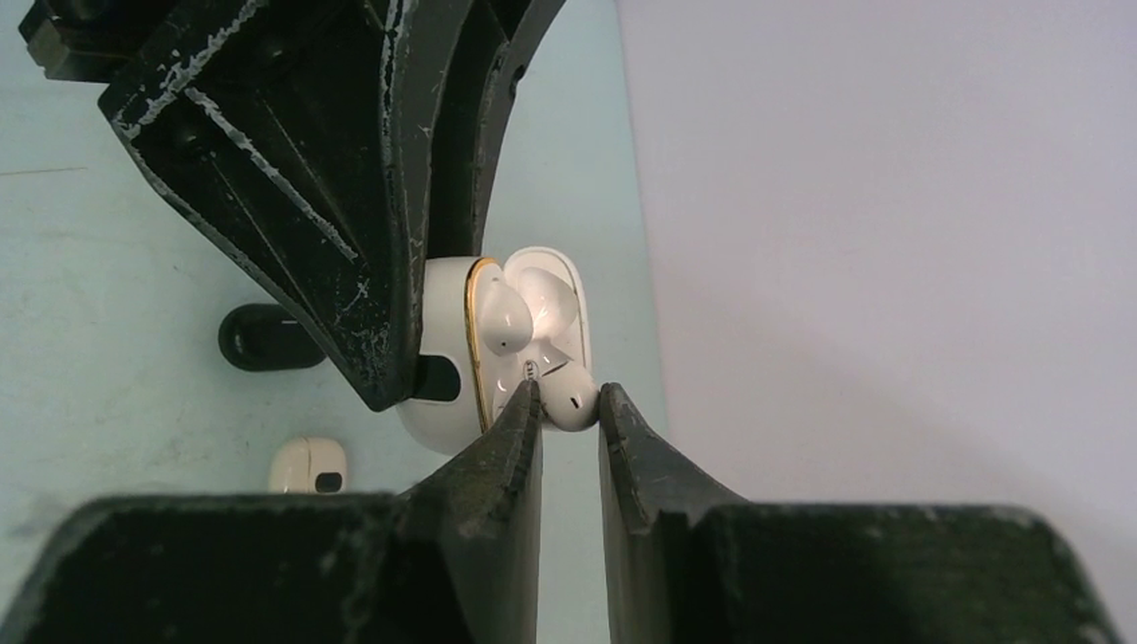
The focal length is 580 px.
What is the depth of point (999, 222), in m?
0.585
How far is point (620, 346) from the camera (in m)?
0.707
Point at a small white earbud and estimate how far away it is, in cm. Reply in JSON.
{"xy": [503, 315], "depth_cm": 14.0}
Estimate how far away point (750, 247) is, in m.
0.732
